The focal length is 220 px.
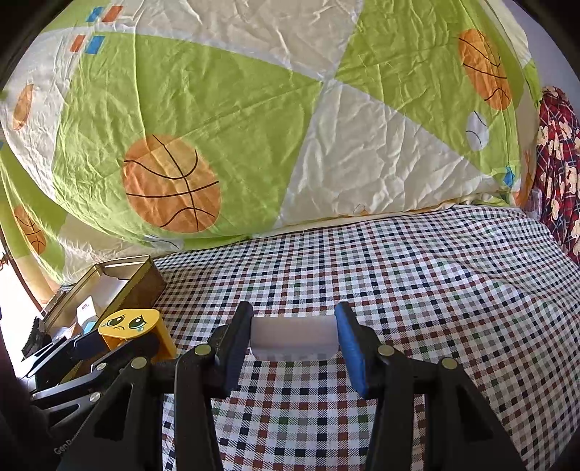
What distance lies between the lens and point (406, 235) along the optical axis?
272 mm

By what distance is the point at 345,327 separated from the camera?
9.7 cm

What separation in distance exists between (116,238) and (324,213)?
0.386m

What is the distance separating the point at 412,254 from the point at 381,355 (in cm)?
20.2

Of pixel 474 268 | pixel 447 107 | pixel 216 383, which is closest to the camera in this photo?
pixel 216 383

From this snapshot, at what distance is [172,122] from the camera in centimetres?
22.4

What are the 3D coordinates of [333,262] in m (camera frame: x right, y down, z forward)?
(0.049, 0.016, 0.262)

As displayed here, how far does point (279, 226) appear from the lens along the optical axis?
12.62 inches

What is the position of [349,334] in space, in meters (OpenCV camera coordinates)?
(0.025, 0.037, 0.089)

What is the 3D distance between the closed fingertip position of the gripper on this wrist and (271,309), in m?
0.100

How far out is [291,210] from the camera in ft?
0.994

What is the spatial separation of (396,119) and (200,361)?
31.9 centimetres

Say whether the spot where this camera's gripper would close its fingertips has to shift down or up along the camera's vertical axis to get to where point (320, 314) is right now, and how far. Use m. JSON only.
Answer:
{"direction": "down", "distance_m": 0.025}

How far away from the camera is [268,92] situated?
21.8 centimetres

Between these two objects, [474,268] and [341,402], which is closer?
[341,402]

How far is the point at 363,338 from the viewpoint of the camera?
8.4cm

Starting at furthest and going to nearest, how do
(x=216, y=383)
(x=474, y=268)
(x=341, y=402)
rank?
1. (x=474, y=268)
2. (x=341, y=402)
3. (x=216, y=383)

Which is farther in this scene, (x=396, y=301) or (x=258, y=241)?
(x=258, y=241)

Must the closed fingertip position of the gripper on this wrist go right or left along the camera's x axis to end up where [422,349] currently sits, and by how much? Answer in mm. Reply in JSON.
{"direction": "right", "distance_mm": 104}

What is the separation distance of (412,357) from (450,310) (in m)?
0.065

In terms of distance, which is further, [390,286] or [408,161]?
[408,161]

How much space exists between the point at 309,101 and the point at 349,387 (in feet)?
0.966

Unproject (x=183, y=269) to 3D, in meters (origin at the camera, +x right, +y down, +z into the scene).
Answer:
(-0.169, 0.031, 0.317)

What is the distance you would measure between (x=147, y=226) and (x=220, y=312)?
19.4 centimetres

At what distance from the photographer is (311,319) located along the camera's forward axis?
113mm

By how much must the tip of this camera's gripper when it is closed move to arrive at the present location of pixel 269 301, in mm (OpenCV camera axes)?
(-26, 20, 104)

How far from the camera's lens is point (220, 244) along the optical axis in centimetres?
35.4
